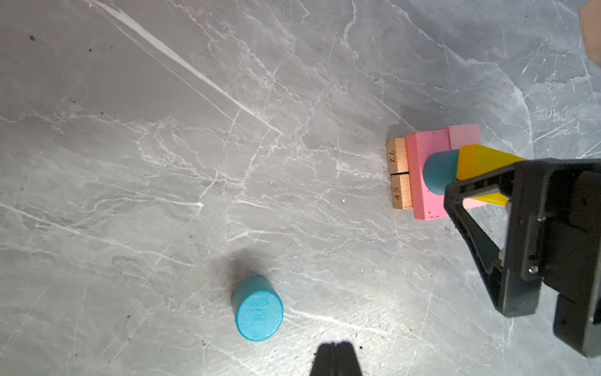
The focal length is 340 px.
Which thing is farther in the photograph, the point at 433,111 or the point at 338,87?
the point at 433,111

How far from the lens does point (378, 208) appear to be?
0.259 metres

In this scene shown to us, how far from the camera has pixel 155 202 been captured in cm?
22.3

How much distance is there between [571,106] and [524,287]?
0.271 meters

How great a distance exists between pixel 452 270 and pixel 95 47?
0.973ft

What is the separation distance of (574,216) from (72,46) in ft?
0.886

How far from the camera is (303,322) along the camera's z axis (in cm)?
24.6

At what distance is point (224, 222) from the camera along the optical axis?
0.232 m

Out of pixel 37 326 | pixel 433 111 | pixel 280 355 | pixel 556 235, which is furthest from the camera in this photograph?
pixel 433 111

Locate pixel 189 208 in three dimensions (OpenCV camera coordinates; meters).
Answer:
(-0.070, 0.012, 0.227)

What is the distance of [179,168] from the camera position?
0.739 ft

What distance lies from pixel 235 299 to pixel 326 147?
0.376 feet

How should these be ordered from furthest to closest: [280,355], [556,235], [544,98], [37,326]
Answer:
[544,98] > [280,355] > [37,326] > [556,235]

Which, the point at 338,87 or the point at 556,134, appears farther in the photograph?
the point at 556,134

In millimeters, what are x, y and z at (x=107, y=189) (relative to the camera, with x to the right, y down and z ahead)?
(-114, 0, 216)

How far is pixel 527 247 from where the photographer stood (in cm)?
13.0

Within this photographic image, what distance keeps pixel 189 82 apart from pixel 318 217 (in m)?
0.122

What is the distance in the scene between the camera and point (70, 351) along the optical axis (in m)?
0.214

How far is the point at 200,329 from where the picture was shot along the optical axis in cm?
23.0

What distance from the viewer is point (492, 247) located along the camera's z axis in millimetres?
171

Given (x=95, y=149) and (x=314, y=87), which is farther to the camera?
(x=314, y=87)

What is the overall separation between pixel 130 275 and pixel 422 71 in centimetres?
25.2

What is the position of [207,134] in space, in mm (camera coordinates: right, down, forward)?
(-60, -34, 229)
